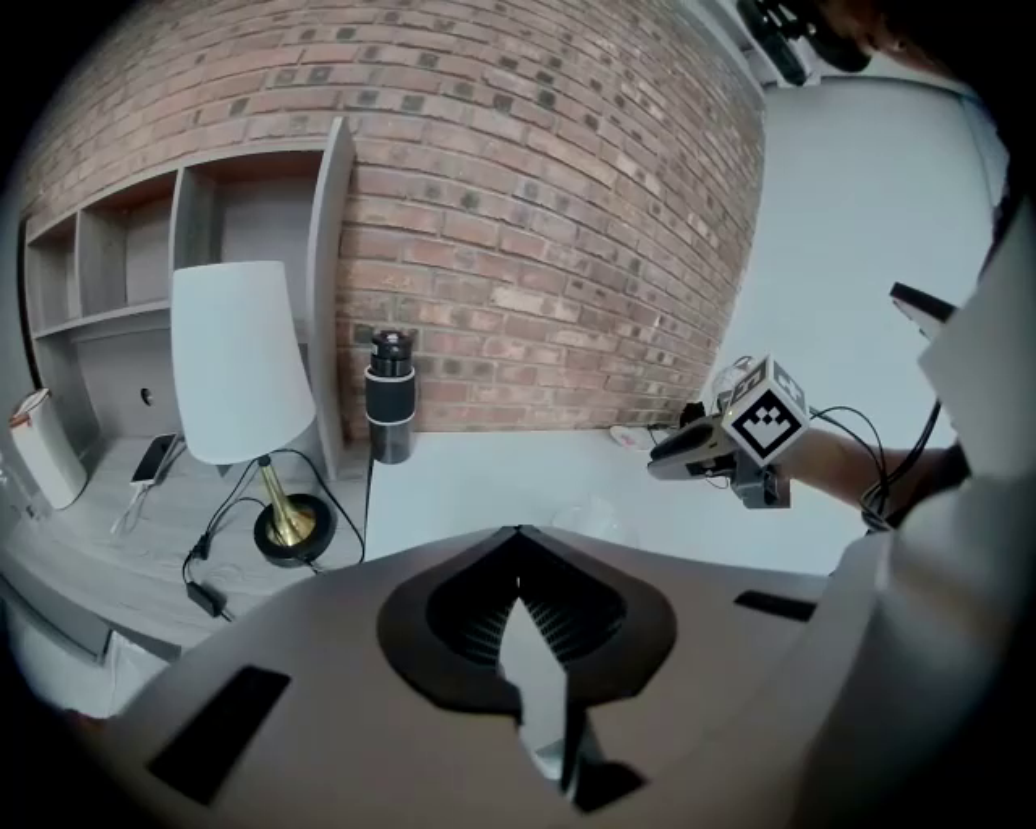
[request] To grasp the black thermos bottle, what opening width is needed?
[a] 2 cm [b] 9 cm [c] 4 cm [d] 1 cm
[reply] b
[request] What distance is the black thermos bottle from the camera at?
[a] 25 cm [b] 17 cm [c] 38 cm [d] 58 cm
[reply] c
